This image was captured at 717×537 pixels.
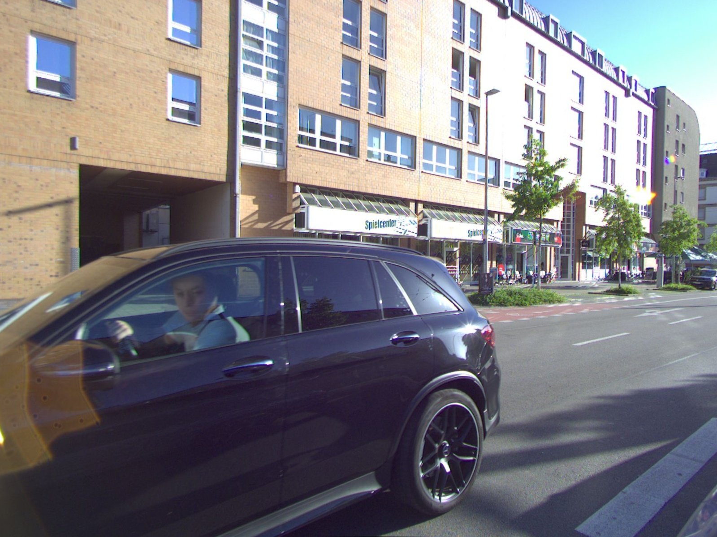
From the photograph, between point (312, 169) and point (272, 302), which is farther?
point (312, 169)

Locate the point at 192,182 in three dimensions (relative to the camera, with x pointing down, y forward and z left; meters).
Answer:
(-3.41, 18.54, 6.80)

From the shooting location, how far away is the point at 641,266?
4583 cm

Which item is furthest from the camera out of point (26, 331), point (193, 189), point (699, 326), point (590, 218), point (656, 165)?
point (656, 165)

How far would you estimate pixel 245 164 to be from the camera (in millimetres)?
18497

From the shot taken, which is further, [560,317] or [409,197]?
[409,197]

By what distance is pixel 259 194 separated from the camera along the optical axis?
18.9 metres

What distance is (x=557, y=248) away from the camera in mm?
35947

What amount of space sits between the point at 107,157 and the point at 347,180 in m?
9.74

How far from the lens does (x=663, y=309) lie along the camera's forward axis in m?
15.8

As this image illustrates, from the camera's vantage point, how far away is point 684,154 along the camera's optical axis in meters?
49.0

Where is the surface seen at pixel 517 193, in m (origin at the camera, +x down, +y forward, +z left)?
(-3.64, 21.97, -8.01)

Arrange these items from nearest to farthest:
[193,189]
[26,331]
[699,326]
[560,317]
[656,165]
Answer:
[26,331]
[699,326]
[560,317]
[193,189]
[656,165]

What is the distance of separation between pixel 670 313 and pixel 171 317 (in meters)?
16.1

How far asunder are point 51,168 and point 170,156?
11.6 feet

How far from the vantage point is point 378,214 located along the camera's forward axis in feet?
70.3

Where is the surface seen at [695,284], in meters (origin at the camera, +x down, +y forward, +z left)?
(1.11, 31.77, -24.77)

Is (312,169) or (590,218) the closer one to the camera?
(312,169)

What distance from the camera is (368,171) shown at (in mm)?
21542

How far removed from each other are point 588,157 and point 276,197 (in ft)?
93.4

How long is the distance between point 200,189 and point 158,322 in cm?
1832

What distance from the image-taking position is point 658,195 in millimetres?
45728

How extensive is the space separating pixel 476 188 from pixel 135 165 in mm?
18721
